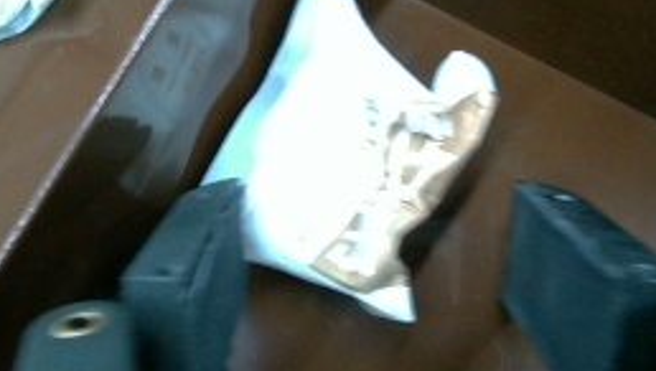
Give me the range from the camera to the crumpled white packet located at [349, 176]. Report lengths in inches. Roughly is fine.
4 inches.
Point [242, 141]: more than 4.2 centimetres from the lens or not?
Yes.
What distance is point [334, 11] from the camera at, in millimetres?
95 millimetres.
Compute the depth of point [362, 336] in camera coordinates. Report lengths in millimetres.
111 millimetres.
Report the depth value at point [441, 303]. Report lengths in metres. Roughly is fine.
0.11 metres.
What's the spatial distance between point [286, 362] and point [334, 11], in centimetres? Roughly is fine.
7 centimetres.
